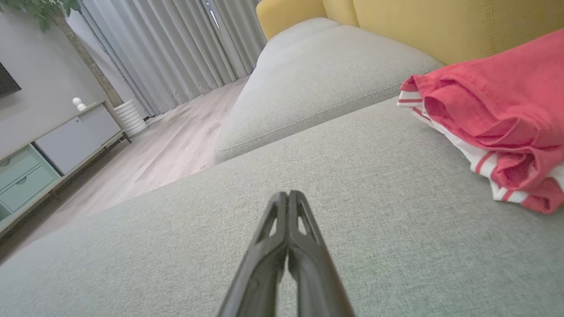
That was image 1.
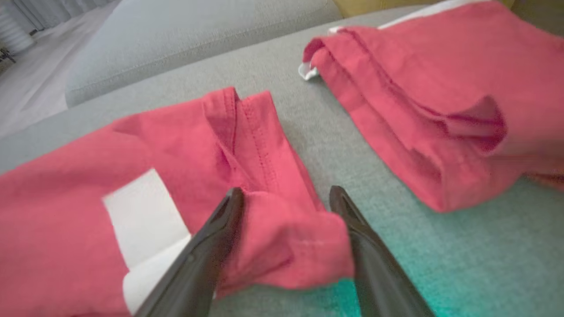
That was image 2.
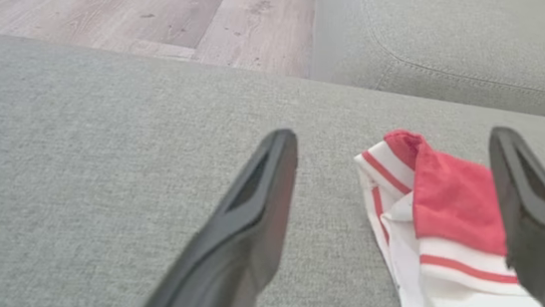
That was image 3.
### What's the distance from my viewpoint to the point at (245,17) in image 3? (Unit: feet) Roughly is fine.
Approximately 5ft.

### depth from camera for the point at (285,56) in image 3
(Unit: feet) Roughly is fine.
Approximately 4ft.

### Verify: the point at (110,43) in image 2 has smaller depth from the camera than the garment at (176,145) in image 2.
Nope.

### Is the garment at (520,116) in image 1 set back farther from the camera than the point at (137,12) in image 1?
Nope.

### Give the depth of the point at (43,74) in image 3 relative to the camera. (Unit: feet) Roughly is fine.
Approximately 1ft.

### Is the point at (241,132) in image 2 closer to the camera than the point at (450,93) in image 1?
Yep.

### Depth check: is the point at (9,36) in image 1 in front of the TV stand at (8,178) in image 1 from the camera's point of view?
Nope.

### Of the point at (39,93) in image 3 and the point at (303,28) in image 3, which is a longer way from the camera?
The point at (303,28) in image 3.

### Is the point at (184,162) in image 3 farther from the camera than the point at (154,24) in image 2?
Nope.

